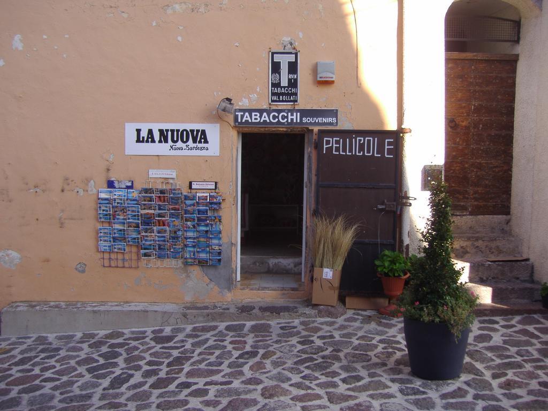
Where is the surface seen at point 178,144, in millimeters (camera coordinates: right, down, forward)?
(-1223, -785, 5914)

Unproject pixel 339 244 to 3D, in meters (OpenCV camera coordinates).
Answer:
(0.79, 0.48, 5.58)

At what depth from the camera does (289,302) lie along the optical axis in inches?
234

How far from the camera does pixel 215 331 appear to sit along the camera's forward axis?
5.39 meters

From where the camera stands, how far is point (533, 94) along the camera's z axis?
625 centimetres

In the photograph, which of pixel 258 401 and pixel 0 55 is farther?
pixel 0 55

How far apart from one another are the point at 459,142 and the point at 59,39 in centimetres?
556

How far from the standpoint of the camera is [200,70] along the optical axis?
587 cm

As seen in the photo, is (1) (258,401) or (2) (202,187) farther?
(2) (202,187)

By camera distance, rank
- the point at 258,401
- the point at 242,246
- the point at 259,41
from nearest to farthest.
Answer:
1. the point at 258,401
2. the point at 259,41
3. the point at 242,246

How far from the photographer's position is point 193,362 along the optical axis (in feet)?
15.1

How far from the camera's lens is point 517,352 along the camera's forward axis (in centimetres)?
460

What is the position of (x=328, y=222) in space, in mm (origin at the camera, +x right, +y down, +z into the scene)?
(680, 209, 5723)

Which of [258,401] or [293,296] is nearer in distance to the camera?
[258,401]

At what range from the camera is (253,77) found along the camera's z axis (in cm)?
587

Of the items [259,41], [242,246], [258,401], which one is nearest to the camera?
[258,401]

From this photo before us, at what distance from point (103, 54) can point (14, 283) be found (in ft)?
10.4

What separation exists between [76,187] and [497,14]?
256 inches

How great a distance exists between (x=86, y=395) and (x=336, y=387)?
7.15 ft

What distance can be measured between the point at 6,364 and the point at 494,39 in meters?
7.34

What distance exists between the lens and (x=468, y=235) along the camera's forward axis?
6477mm

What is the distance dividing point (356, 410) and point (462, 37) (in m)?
5.53

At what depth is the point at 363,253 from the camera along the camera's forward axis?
5.87 meters
